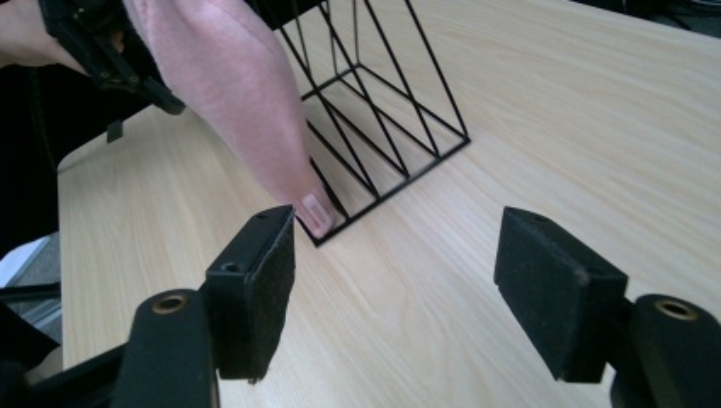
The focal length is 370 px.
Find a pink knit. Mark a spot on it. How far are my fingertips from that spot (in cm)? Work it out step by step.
Where the fingertips would meet: pixel (389, 225), depth ≈ 11.2 cm
Pink knit: pixel (213, 46), depth ≈ 20.9 cm
Forward = object depth − fingertip depth = 20.9 − 11.2 = 9.7 cm
Right of the fingertips ≈ -9.2 cm
Down from the fingertips ≈ -9.6 cm
Total distance = √(forward² + right² + down²) = √(9.7² + (-9.2)² + (-9.6)²) = 16.5 cm
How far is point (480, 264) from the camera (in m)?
0.256
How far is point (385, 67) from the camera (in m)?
0.424
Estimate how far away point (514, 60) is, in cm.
37.3
